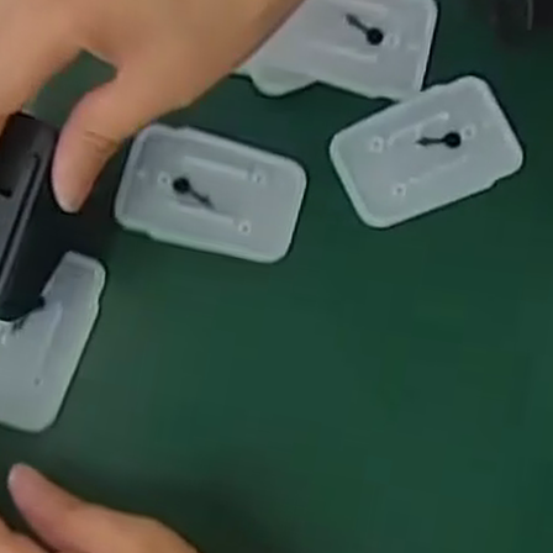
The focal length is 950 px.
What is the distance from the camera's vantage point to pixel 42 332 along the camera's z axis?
35.6 cm

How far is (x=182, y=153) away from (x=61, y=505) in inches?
5.75

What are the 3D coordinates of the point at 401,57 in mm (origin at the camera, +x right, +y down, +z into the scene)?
(50, -87, 388)

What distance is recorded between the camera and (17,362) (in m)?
0.352

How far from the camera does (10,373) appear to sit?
0.350 metres

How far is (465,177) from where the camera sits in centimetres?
38.4

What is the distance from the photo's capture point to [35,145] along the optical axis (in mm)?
311

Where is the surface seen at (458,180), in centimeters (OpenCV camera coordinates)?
(7.2, -3.8, 38.4)

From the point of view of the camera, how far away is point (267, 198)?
1.230ft

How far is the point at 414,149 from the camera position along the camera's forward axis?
38.3 cm

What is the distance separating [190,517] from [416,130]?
175 millimetres

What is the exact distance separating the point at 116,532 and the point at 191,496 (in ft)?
0.200

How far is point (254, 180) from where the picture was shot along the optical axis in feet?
1.234

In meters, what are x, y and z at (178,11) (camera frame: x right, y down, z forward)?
(-0.028, -0.075, 0.275)

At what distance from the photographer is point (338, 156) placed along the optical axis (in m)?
0.378

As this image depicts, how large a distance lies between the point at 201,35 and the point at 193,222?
10.3 cm
